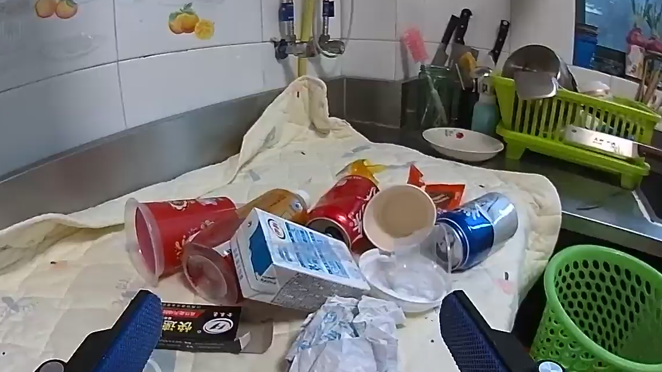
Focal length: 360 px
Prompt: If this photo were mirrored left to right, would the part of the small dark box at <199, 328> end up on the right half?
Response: yes

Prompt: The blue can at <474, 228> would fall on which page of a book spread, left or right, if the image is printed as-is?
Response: right

